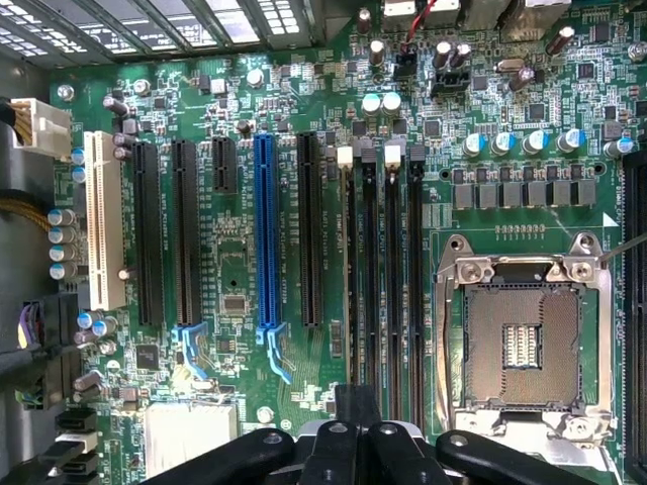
the surface at <592, 415> z-depth ... 7.0 inches.
the surface at <42, 443> depth (from camera) ... 8.1 inches.
the surface at <52, 187> z distance from camera ... 8.2 inches.
the surface at <592, 415> to the surface at <241, 166> dist ... 7.9 inches.
